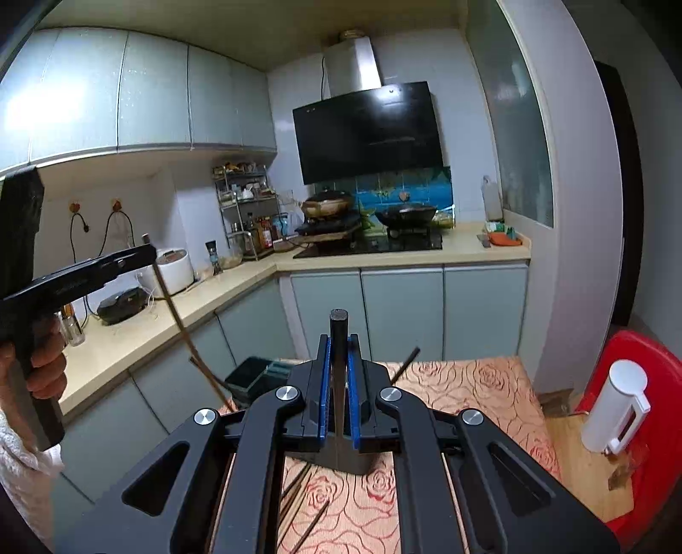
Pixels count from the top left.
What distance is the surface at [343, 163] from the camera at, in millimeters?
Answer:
1438 mm
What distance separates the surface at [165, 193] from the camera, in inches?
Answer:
45.0 in
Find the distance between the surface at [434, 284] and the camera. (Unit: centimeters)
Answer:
106.5 cm
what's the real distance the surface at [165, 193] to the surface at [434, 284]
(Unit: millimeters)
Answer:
1433 mm
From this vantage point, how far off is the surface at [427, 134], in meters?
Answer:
1.219 m
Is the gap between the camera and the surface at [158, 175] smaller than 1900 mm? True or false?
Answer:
true
